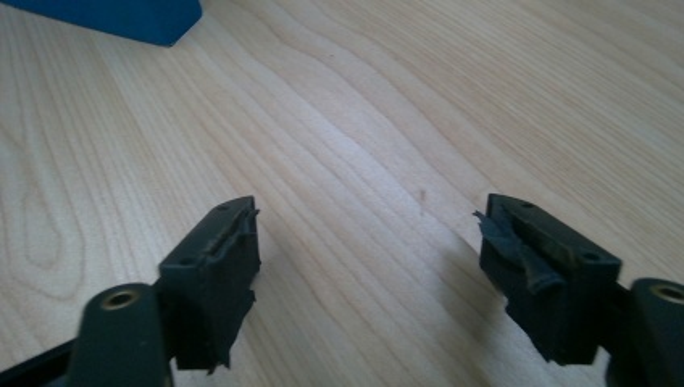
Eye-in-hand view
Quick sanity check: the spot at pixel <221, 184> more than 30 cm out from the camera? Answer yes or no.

no

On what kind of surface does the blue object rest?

On a light wood-grain surface.

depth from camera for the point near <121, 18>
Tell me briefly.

The camera is 14.9 cm from the point near <121, 18>.

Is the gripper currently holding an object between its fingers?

No, there is nothing between the gripper's fingers.

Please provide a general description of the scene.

The photo shows a pale surface with a visible wood-grain pattern, viewed from above at an angle. Two dark gripper fingers extend into view from the lower left and lower right, with nothing held between them. Part of a blue object is visible at the upper left edge.

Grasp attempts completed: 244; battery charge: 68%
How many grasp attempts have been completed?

A total of 244 grasp attempts have been completed.

